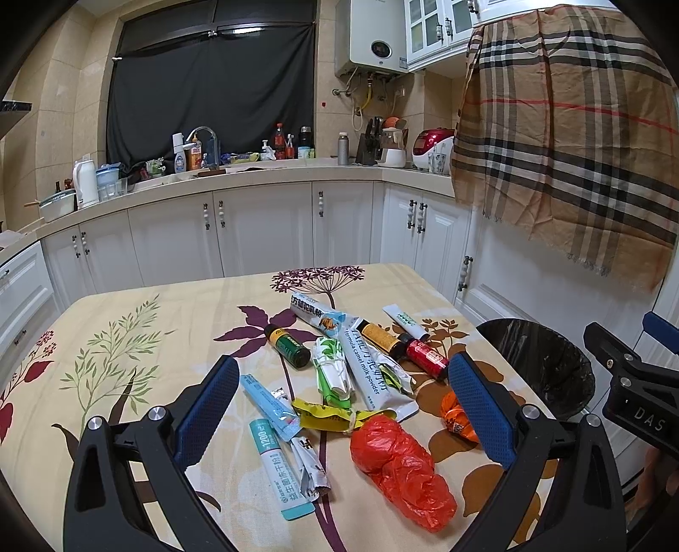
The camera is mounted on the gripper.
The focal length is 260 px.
Between the spot at pixel (384, 199) and the floral tablecloth at (127, 339), the nearer to the camera turns out to be the floral tablecloth at (127, 339).
The direct distance between the spot at pixel (340, 274) and the floral tablecloth at (127, 339) works out to fifteen inches.
The distance of the red plastic bag at (401, 467) from the yellow wrapper at (326, 414) is about three inches.
The yellow wrapper at (326, 414) sits seven inches from the camera.
The depth at the spot at pixel (265, 367) is ten inches.
